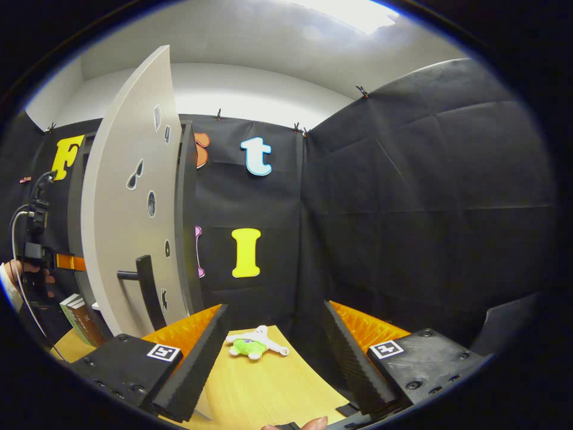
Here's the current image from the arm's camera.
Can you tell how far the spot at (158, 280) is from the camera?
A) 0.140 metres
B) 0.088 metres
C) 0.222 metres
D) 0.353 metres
C
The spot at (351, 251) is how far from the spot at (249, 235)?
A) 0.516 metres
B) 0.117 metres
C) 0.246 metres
A
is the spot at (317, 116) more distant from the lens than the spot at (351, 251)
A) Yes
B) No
A
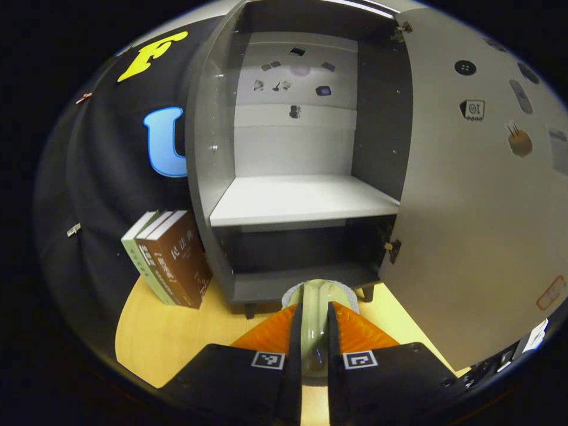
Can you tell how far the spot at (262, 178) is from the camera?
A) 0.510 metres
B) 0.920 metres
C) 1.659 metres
A
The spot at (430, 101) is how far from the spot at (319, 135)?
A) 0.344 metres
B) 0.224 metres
A
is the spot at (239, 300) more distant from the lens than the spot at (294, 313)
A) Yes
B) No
A
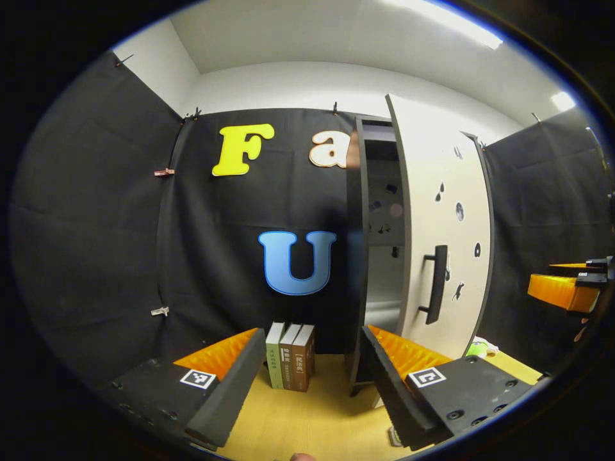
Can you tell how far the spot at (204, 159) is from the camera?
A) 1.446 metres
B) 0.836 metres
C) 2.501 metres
B
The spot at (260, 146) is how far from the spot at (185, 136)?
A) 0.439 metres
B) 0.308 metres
A
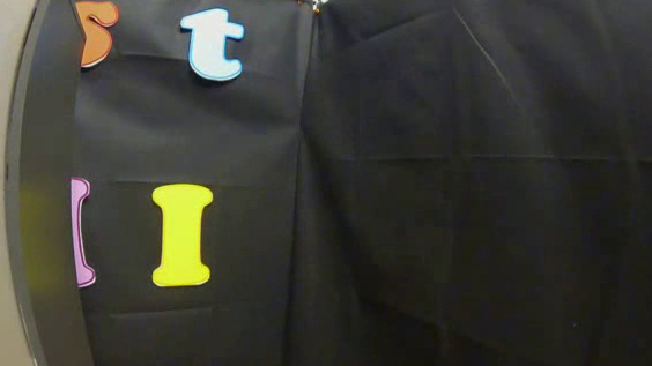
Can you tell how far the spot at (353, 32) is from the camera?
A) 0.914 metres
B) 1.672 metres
A
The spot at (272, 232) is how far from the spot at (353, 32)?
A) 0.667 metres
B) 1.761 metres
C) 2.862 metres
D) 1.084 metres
A
